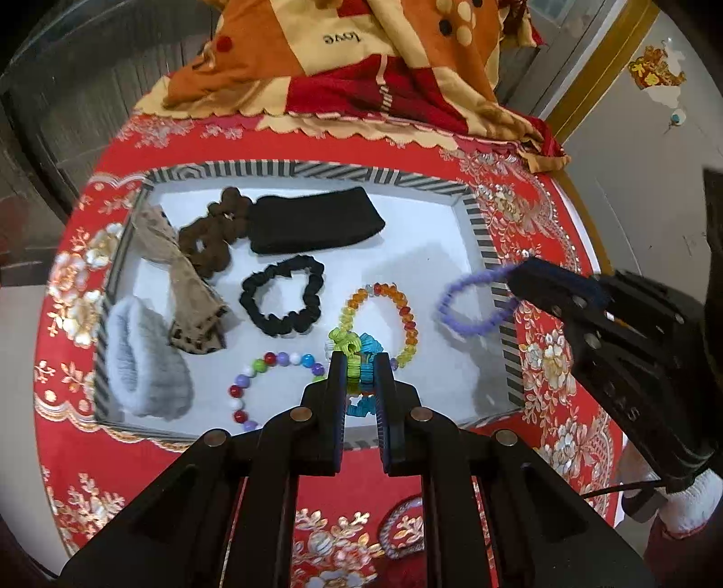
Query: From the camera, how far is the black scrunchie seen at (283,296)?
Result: roughly 21.4 cm
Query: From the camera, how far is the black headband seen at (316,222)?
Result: roughly 21.5 cm
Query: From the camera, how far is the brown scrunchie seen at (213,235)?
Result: roughly 19.9 cm
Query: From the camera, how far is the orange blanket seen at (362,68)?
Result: roughly 31.9 cm
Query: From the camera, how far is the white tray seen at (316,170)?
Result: roughly 23.6 cm
